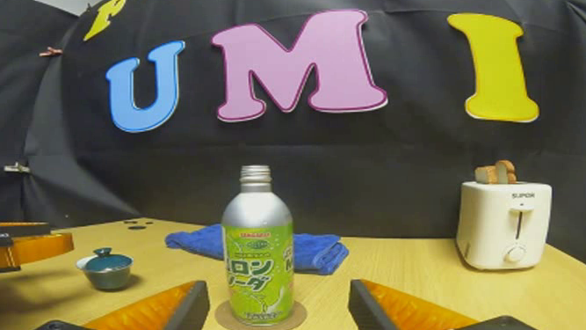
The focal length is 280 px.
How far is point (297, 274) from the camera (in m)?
0.426
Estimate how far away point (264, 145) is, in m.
0.628
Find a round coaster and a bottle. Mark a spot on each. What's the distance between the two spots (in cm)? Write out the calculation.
Round coaster: pixel (225, 319), depth ~ 28.4 cm
Bottle: pixel (256, 215), depth ~ 25.0 cm
Offset across the image ~ 15.0 cm
Depth offset = 28.4 - 25.0 = 3.4 cm
Distance = sqrt(offset across the image**2 + depth offset**2) = sqrt(15.0**2 + 3.4**2) = 15.4 cm
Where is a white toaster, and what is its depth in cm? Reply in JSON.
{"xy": [506, 209], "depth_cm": 31.0}
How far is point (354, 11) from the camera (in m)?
0.484
